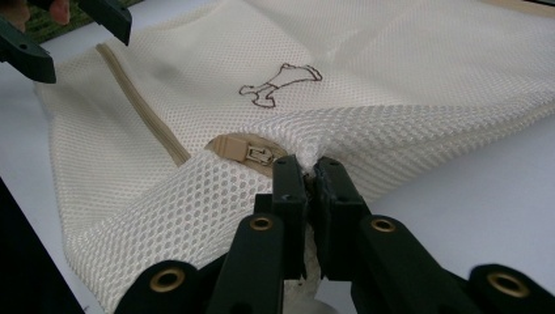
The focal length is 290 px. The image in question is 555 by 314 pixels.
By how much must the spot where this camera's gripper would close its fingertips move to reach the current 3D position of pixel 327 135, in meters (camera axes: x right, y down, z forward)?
(0.012, -0.015, 0.007)

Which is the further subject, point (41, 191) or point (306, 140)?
point (41, 191)

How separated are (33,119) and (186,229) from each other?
10.12 inches

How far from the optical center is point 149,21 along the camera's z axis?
1.222 ft

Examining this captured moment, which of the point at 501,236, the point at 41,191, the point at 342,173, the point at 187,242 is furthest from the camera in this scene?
the point at 41,191

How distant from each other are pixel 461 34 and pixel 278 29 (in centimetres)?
19.9

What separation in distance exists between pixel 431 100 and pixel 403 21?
128 mm

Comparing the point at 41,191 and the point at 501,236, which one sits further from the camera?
the point at 41,191

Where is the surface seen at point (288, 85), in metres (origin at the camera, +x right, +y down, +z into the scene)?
(0.011, -0.065, 0.262)

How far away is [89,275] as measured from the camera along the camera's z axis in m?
0.127

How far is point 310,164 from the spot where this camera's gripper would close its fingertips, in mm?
8

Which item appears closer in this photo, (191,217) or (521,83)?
(191,217)

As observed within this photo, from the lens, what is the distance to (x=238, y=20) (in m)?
0.334

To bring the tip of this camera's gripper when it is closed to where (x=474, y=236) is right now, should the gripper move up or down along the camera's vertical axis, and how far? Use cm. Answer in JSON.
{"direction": "down", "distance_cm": 4.3}

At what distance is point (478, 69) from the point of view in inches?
10.59

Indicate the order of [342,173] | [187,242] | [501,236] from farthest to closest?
[501,236], [187,242], [342,173]

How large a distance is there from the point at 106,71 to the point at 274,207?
12.51 inches

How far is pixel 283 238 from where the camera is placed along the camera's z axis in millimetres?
64

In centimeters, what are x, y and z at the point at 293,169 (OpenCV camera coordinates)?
(0.5, 0.4, 9.3)

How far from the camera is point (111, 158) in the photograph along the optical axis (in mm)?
231

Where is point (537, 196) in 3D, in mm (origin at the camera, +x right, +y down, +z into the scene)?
(175, 27, 190)

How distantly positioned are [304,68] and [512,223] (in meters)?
0.201

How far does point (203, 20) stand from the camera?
34.3 centimetres

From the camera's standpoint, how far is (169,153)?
22.9cm

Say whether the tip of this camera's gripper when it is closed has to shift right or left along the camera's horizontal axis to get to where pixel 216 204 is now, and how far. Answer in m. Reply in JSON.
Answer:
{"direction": "left", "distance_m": 0.033}

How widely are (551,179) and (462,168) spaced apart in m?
0.059

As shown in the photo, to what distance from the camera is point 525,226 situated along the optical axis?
0.178m
